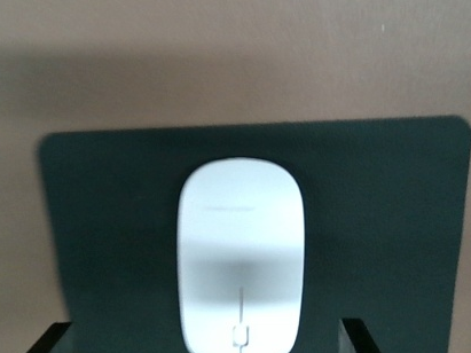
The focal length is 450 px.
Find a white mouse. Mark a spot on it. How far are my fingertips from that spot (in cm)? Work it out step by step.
Where the fingertips would meet: pixel (210, 328), depth ≈ 16.4 cm
White mouse: pixel (240, 260), depth ≈ 21.2 cm
Forward = object depth - fingertip depth = 21.2 - 16.4 = 4.8 cm
Right of the fingertips ≈ 1.1 cm
Down from the fingertips ≈ -1.5 cm
Distance = √(forward² + right² + down²) = √(4.8² + 1.1² + (-1.5)²) = 5.1 cm
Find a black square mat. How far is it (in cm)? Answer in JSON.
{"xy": [384, 224], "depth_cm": 22.1}
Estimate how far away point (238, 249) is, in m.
0.211
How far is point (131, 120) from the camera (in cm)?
20.5
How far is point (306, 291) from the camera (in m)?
0.233
